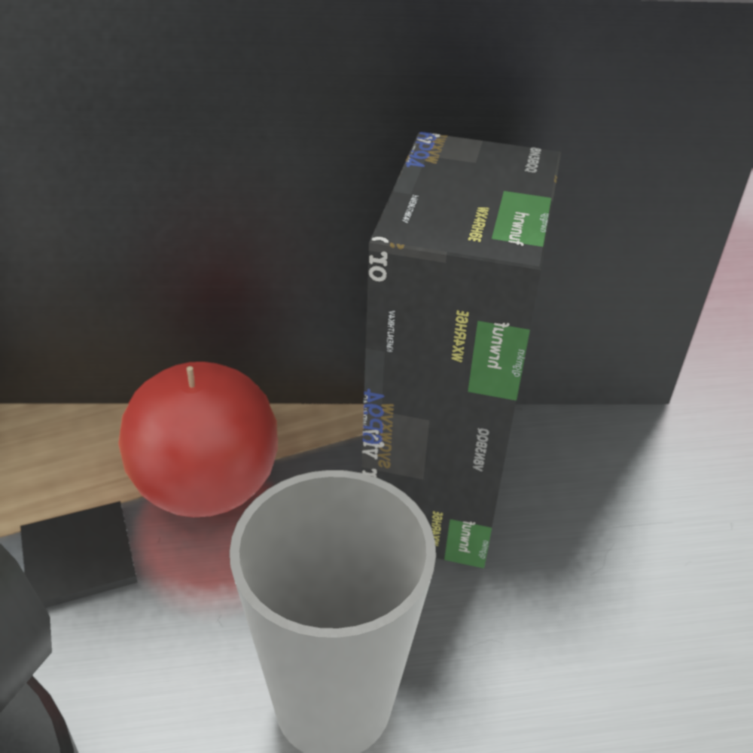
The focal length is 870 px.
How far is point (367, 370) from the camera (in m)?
0.340
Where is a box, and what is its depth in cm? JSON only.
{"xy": [452, 327], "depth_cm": 31.7}
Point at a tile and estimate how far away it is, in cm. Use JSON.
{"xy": [77, 554], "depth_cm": 39.7}
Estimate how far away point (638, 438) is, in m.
0.472
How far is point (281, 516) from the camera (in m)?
0.309
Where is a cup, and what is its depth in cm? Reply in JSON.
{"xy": [333, 580], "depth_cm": 34.0}
